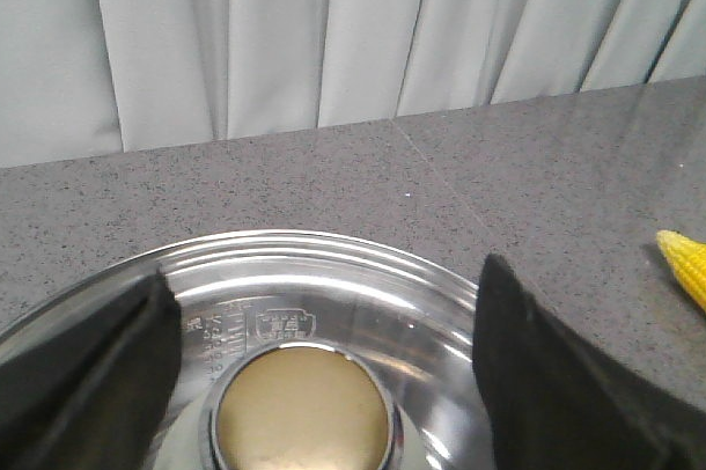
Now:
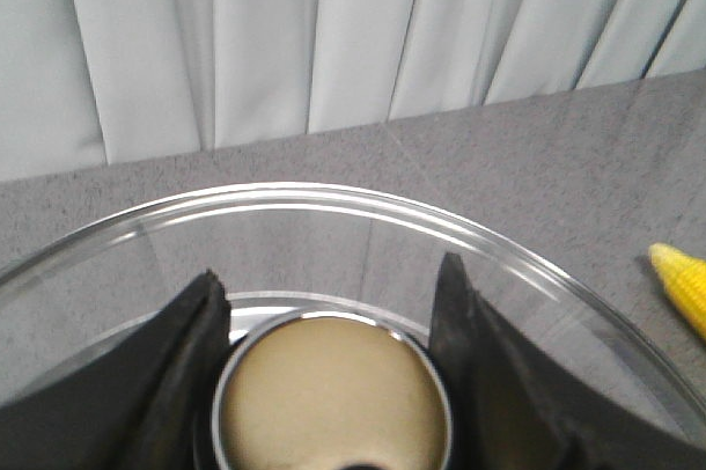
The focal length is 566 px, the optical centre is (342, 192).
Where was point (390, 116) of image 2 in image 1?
[398, 112]
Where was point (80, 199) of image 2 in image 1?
[96, 183]
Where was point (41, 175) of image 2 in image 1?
[58, 161]
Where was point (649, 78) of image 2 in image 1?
[652, 82]
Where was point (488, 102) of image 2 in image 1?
[495, 101]
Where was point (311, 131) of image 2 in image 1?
[322, 124]
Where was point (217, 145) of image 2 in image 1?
[229, 135]
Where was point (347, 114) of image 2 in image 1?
[357, 109]
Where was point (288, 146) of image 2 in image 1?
[299, 139]
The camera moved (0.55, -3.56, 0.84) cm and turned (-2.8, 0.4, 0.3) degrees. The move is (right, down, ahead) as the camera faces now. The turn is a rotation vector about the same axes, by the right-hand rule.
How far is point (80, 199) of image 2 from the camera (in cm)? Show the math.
In image 1: (96, 183)
Lens distortion: small
Corrected for the turn = (96, 183) rotated by (2.8, -0.4, -0.3) degrees = (91, 157)
Shift in y = 157 - 199 = -42 px
Pixels from centre = 157 - 192 = -35 px
Depth = (focal length * move down - pixels from centre * move ahead) / shift = (566 * (-3.56) - (-35) * 0.84) / (-42) = (-2014.96 - (-29.4)) / (-42) = -1985.56 / (-42) = 47.3 cm
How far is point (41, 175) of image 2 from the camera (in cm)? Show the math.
In image 1: (58, 161)
Lens distortion: small
Corrected for the turn = (58, 161) rotated by (2.8, -0.4, -0.3) degrees = (52, 135)
Shift in y = 135 - 175 = -40 px
Pixels from centre = 135 - 192 = -57 px
Depth = (focal length * move down - pixels from centre * move ahead) / shift = (566 * (-3.56) - (-57) * 0.84) / (-40) = (-2014.96 - (-47.88)) / (-40) = -1967.08 / (-40) = 49.2 cm
